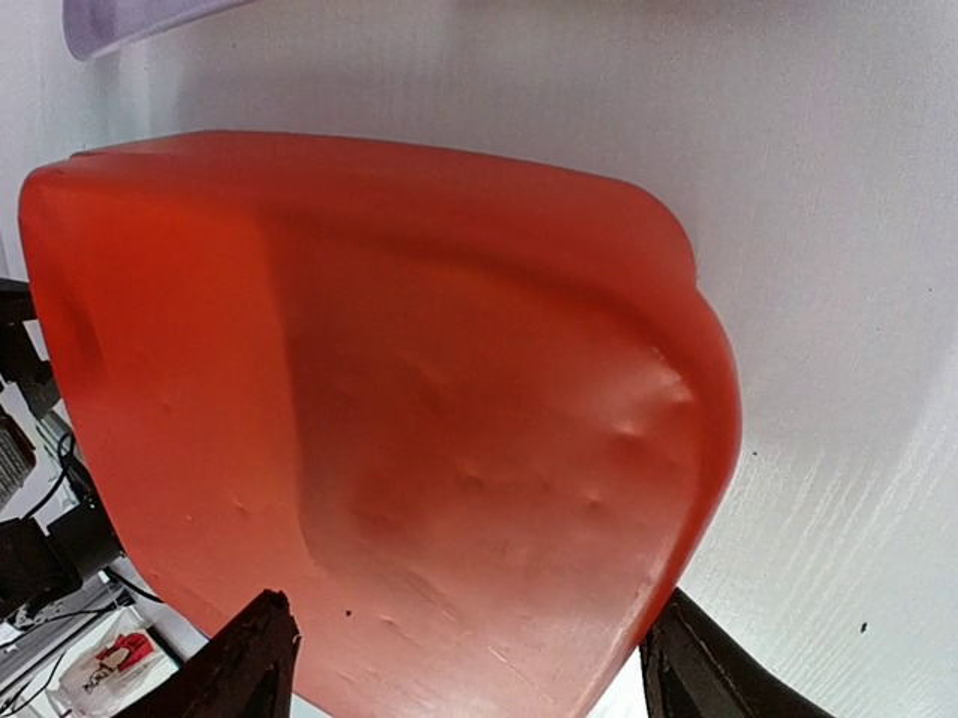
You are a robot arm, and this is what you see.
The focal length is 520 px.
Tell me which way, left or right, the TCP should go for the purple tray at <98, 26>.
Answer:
Left for the purple tray at <98, 26>.
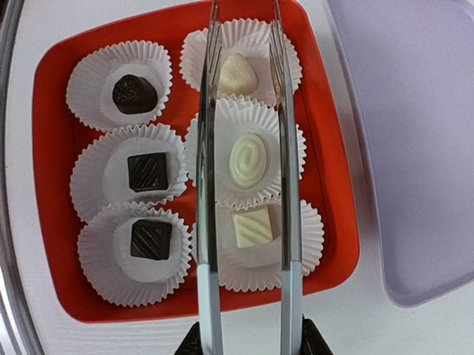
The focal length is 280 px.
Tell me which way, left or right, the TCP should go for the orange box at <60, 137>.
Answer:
Left for the orange box at <60, 137>.
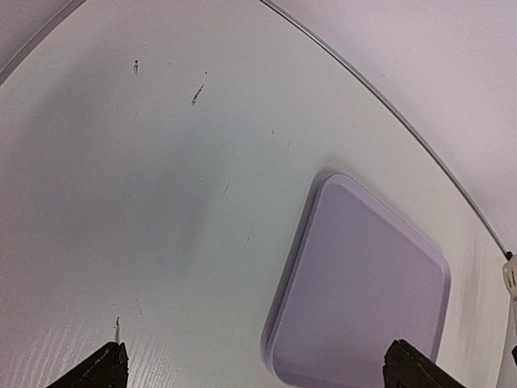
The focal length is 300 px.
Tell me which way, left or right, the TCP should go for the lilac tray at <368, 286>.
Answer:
Right for the lilac tray at <368, 286>.
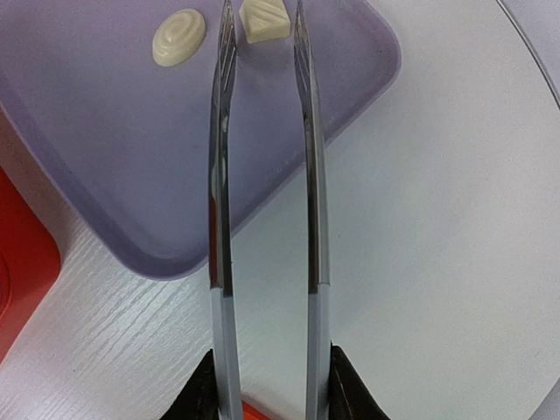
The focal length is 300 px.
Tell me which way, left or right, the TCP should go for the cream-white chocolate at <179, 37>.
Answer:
Left for the cream-white chocolate at <179, 37>.
